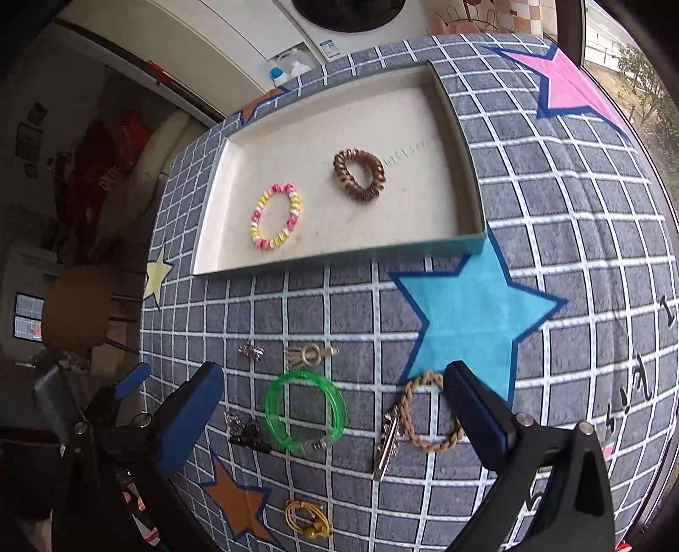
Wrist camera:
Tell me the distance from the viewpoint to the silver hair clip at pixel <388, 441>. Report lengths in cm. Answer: about 16.8 centimetres
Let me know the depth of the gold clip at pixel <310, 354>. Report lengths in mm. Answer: about 217 millimetres
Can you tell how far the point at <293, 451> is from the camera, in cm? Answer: about 20.9 centimetres
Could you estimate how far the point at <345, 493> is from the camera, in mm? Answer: about 178 millimetres
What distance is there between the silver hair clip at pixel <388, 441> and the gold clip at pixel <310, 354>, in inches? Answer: about 3.8 inches
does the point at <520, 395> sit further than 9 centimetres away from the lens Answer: yes
